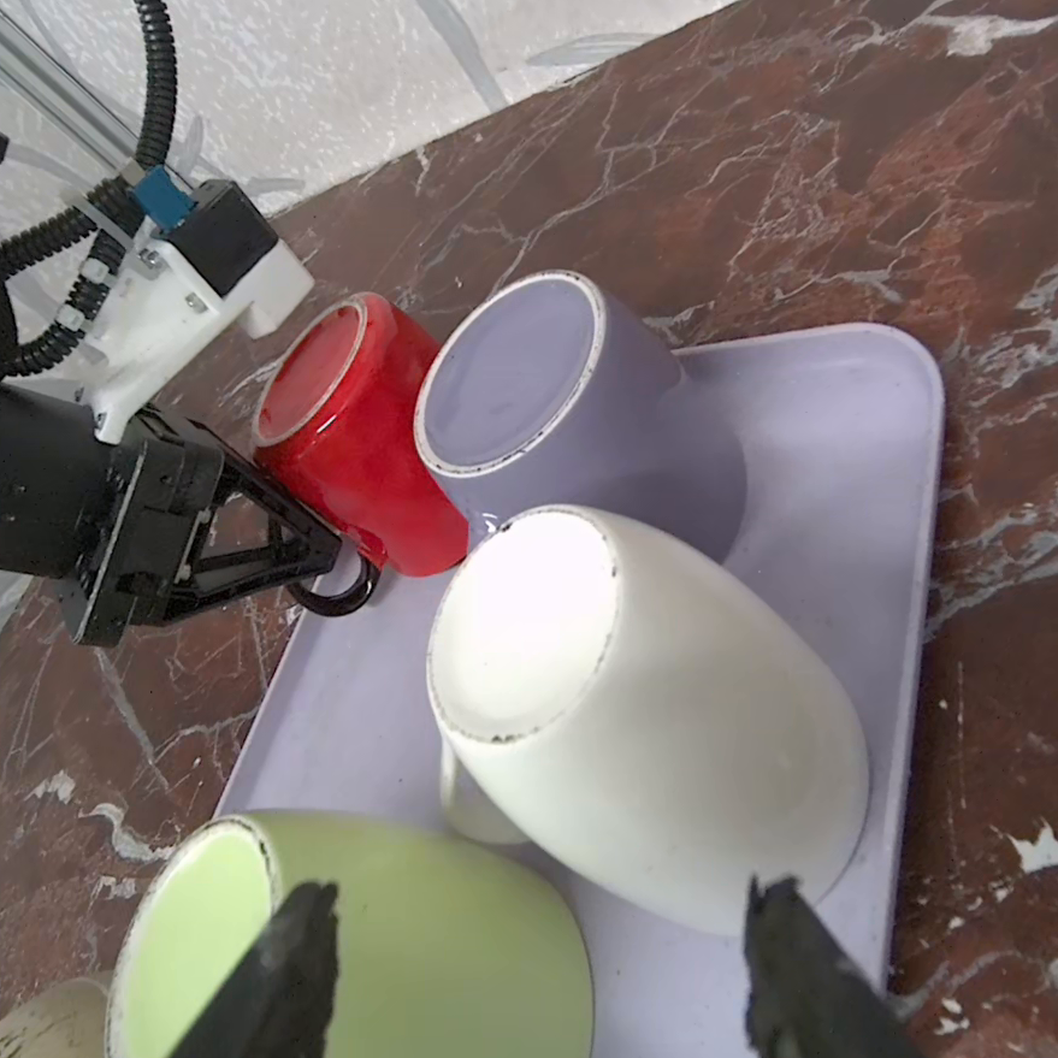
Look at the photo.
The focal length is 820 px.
Cropping slivers off the image's lower edge, which object is lost sooner, the white ceramic mug seen at (x=651, y=733) or the pale green ceramic mug seen at (x=459, y=1039)? the pale green ceramic mug
If this photo were rotated 90 degrees clockwise, would the pale green ceramic mug seen at (x=459, y=1039) be below or above the white ceramic mug seen at (x=651, y=733)? above
Which direction should a lid resting on the pale green ceramic mug seen at (x=459, y=1039) be shifted in the image to cover the white ceramic mug seen at (x=651, y=733) instead, right or left? right
Suppose the left side of the image were blacked out. Would the red mug seen at (x=338, y=397) be hidden? yes
